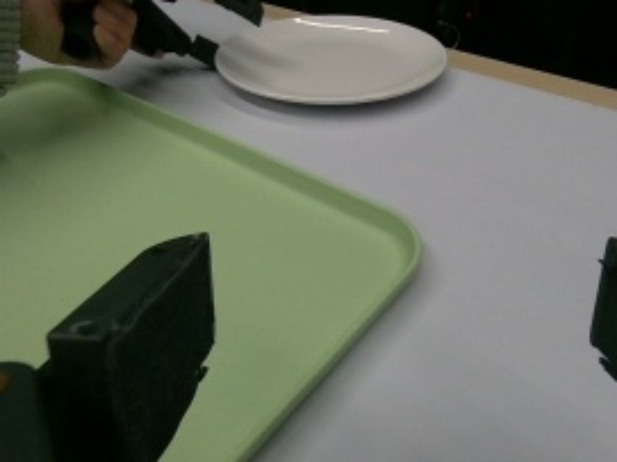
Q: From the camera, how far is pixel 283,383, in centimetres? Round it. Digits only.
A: 21
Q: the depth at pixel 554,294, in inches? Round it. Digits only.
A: 9
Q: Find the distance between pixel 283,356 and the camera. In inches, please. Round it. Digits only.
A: 8
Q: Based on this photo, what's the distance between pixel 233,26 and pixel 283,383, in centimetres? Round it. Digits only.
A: 44
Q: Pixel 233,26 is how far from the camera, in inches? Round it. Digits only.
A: 21
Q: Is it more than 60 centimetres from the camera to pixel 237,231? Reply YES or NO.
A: NO
